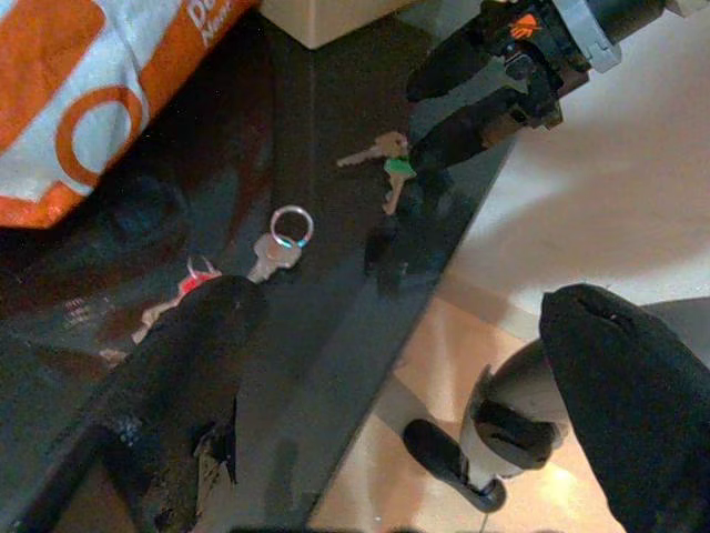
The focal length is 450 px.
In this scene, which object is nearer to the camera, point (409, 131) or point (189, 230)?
point (189, 230)

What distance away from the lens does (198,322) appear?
0.07m

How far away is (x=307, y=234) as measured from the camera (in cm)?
26.0

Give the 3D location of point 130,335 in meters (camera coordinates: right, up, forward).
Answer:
(-0.113, -0.035, 0.223)

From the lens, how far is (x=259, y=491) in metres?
0.20

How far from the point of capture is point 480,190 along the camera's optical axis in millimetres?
287

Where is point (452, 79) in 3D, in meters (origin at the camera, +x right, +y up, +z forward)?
(0.054, 0.107, 0.259)

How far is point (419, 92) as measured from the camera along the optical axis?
27.2cm

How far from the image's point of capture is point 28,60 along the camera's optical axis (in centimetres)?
19.5

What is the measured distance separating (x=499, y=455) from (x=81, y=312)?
427mm

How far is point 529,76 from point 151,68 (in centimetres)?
20.5

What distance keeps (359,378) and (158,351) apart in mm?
170

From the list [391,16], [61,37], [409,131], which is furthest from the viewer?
[391,16]

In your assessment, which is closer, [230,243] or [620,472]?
[620,472]

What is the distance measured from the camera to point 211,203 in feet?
0.86

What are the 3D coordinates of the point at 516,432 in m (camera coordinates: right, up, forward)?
(0.157, -0.166, 0.447)

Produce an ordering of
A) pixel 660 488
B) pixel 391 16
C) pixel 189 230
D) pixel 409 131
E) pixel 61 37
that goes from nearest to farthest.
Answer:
pixel 660 488, pixel 61 37, pixel 189 230, pixel 409 131, pixel 391 16

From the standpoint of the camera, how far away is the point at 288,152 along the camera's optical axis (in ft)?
0.94

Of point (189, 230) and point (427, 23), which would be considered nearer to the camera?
point (189, 230)

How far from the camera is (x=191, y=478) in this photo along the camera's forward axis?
0.07 metres

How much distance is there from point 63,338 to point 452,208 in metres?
0.22

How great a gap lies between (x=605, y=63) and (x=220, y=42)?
9.85 inches

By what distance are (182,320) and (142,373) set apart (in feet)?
0.04
